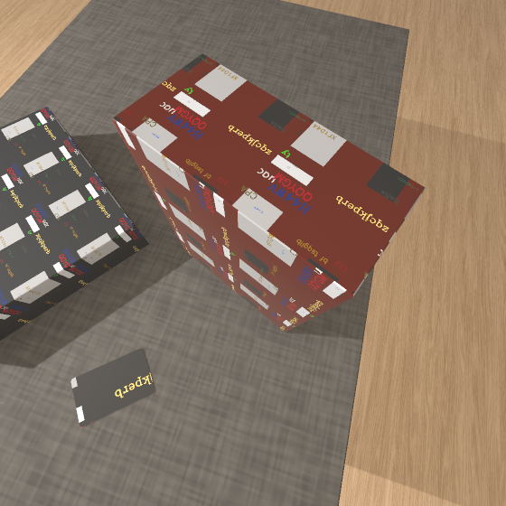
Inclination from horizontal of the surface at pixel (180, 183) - 90°
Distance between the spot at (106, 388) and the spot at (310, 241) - 31.0 cm
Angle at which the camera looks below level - 69°
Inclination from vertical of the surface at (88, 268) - 0°
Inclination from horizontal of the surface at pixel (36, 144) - 0°
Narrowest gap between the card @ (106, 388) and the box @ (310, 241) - 12.7 cm
